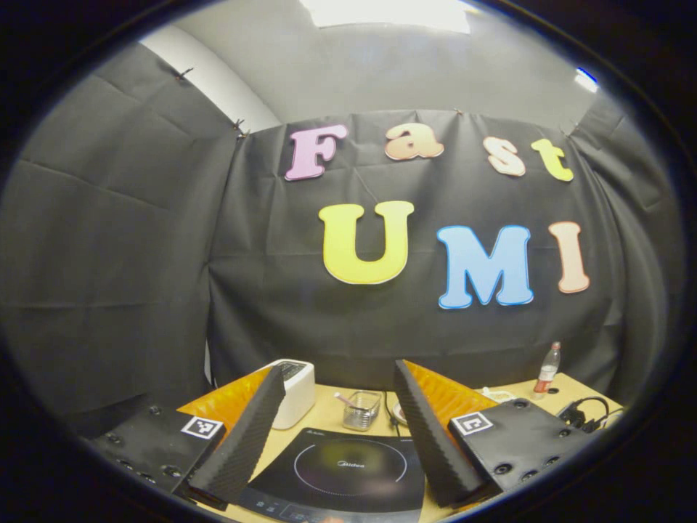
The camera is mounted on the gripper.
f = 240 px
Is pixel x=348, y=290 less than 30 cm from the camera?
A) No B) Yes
A) No
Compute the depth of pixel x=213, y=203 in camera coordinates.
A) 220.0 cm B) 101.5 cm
B) 101.5 cm
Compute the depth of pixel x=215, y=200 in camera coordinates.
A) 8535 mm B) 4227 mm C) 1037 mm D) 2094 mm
C) 1037 mm
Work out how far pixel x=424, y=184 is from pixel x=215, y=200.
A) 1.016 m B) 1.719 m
A) 1.016 m
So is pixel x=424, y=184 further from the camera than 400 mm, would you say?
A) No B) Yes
B) Yes
